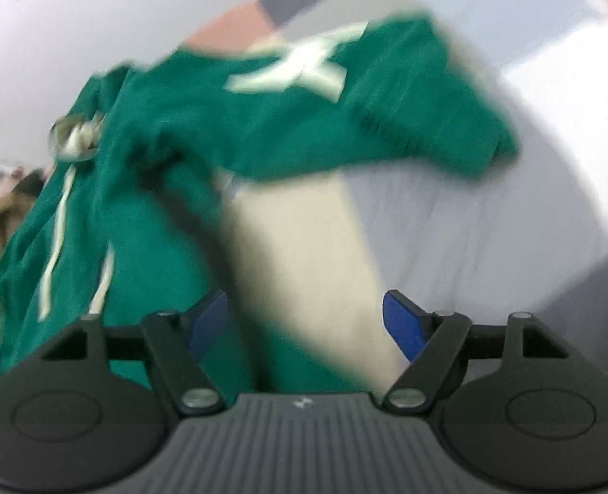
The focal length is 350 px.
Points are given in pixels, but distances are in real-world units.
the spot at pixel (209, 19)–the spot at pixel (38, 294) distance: 143 cm
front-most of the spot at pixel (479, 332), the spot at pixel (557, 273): the spot at pixel (479, 332)
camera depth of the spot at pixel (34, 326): 36 cm
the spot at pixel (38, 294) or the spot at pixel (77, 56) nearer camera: the spot at pixel (38, 294)
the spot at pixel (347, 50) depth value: 29 cm
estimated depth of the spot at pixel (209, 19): 129 cm
